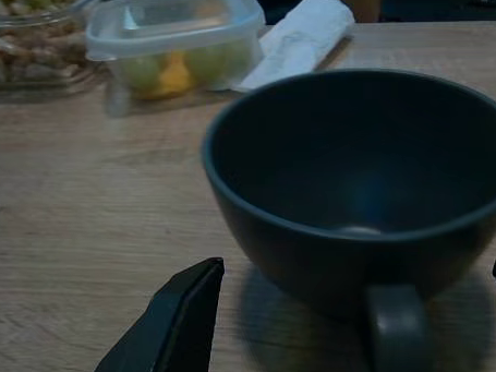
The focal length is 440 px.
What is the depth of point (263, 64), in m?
0.316
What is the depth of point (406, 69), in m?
0.341
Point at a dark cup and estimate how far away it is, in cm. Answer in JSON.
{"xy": [365, 172], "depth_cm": 18.3}
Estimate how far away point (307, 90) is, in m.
0.171
